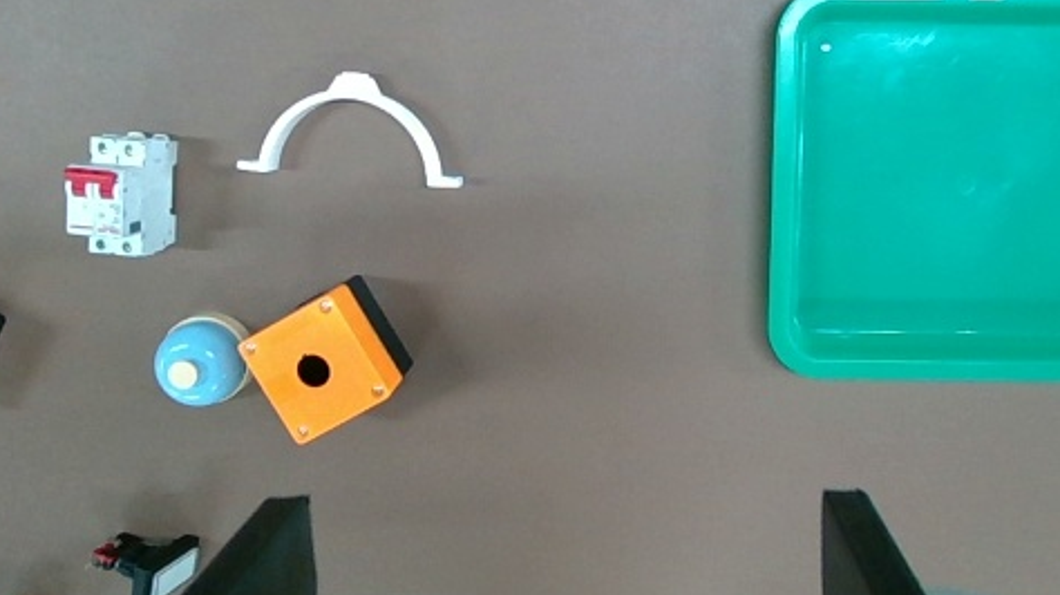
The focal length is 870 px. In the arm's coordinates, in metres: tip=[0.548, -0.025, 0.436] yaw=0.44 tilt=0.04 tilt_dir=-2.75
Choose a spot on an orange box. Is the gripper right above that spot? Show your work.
Orange box: at (329, 363)
Spot straight below the gripper: (626, 207)
Error right in the picture ≈ -0.190 m
Error up in the picture ≈ -0.091 m
Picture right, in the arm's axes = (cos(yaw), sin(yaw)) = (cos(0.44), sin(0.44)) = (0.905, 0.426)
Picture up, in the arm's axes = (-sin(yaw), cos(yaw)) = (-0.426, 0.905)
Move = error right × picture right + error up × picture up = -0.190 × (0.905, 0.426) + (-0.091) × (-0.426, 0.905) = (-0.133, -0.163) m
New position = tip + move = (0.548, -0.025) + (-0.133, -0.163) = (0.415, -0.188) m
Distance to move = √((-0.133)² + (-0.163)²) = 0.210 m
Lined up (within 0.02 m)? 0.210 ≥ 0.02, so no
